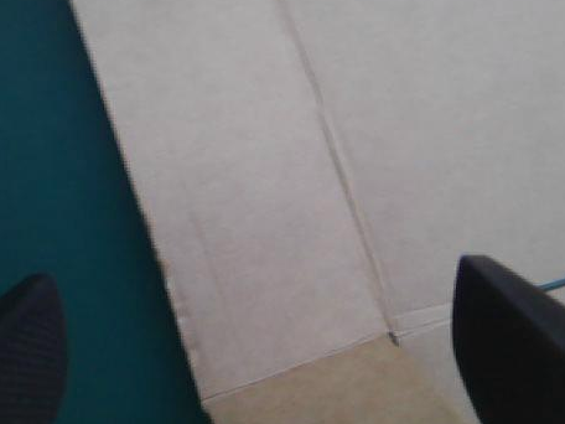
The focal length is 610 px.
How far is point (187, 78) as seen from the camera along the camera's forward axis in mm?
308

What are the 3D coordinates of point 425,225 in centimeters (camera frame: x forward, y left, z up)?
(31.0, -7.0, -0.6)

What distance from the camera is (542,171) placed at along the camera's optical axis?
1.012 feet

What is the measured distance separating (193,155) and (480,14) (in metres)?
0.16

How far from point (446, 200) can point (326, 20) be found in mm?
109

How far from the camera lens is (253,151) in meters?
0.31

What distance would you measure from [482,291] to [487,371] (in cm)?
1.4

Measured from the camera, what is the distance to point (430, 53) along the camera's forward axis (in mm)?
307

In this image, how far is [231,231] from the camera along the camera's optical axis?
1.019 ft

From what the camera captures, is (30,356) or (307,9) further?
(307,9)

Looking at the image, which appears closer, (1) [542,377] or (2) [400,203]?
(1) [542,377]

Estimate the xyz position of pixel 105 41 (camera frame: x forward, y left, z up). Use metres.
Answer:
(0.307, 0.091, 0.088)

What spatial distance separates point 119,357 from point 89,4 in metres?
0.18

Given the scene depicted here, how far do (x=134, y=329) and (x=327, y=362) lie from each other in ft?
0.32

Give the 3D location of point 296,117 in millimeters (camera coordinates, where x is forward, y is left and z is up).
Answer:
(309, -7, 48)

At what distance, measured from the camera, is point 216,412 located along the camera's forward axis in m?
0.30

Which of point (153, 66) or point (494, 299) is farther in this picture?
point (153, 66)

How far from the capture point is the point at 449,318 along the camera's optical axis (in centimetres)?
31.1

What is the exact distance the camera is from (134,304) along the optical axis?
0.31 metres

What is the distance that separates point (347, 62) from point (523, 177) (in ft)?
0.34

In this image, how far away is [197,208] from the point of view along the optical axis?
31.0 centimetres
